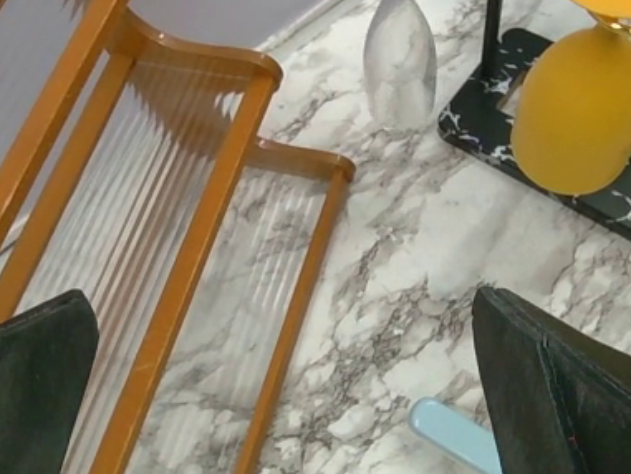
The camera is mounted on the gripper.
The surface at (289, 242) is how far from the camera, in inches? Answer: 23.8 in
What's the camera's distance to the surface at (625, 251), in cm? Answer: 54.6 cm
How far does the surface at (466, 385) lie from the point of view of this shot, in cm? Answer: 52.6 cm
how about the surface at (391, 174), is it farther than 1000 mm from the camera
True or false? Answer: false
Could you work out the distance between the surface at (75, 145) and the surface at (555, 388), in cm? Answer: 45.8 cm
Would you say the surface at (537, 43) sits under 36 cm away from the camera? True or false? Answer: false
